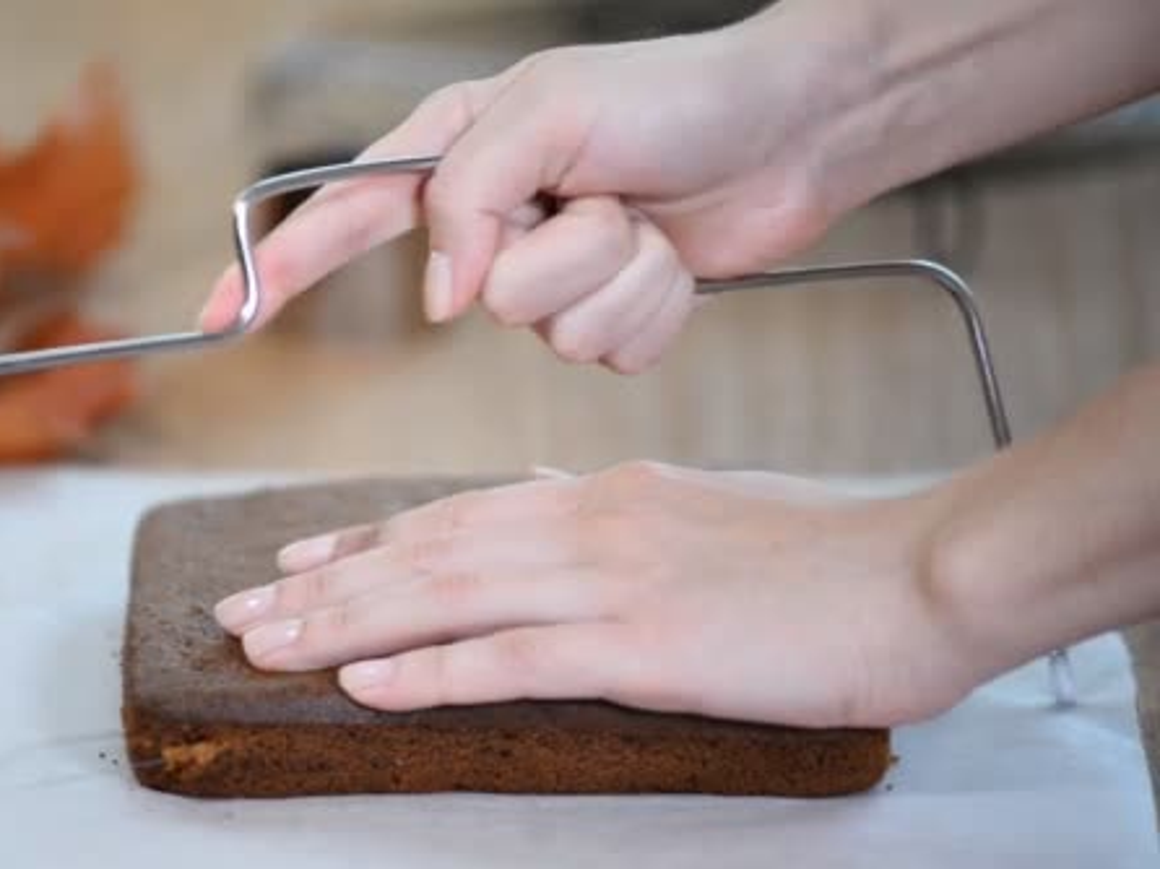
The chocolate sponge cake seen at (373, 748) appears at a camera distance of 711mm.
